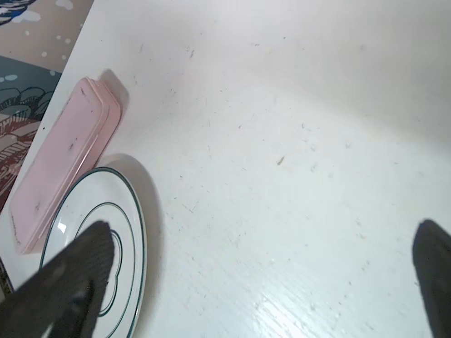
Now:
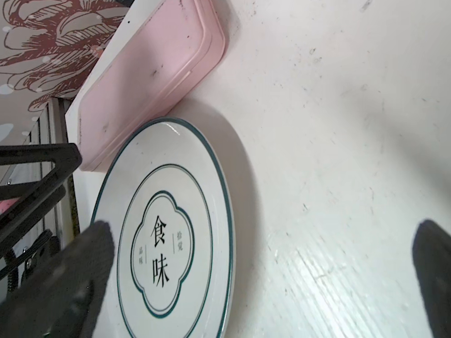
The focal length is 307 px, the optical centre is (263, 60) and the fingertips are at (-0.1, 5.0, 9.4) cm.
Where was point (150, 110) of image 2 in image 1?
[74, 174]
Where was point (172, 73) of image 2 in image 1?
[85, 140]
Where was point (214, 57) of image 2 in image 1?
[114, 119]
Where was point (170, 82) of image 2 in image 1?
[85, 147]
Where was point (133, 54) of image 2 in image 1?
[52, 141]
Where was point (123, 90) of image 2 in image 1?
[48, 171]
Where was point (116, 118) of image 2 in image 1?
[46, 195]
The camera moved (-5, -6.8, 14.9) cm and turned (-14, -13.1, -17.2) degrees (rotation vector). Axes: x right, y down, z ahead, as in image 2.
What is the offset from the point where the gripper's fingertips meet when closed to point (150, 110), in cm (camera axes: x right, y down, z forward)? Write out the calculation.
In image 1: (74, 174)
Lens distortion: small, but non-square pixels can throw off triangulation
Depth by eye ≈ 26.8 cm
Right of the camera ≈ -10.0 cm
Down from the camera ≈ 4.1 cm
Offset = (right, down, depth) - fingertips = (-10.0, 4.1, 26.8) - (-0.1, 5.0, 9.4) = (-9.9, -0.9, 17.4) cm
Between the fingers? no
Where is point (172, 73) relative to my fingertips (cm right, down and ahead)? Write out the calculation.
In image 1: (85, 140)
Lens distortion: small, but non-square pixels can throw off triangulation
Depth by eye ≈ 25.2 cm
Right of the camera = (x - centre x) · depth / focal length = (172 - 263) · 25.2 / 307 = -7.5 cm
Down from the camera = (y - centre y) · depth / focal length = (73 - 60) · 25.2 / 307 = 1.1 cm
Offset = (right, down, depth) - fingertips = (-7.5, 1.1, 25.2) - (-0.1, 5.0, 9.4) = (-7.4, -3.9, 15.8) cm
Between the fingers? no
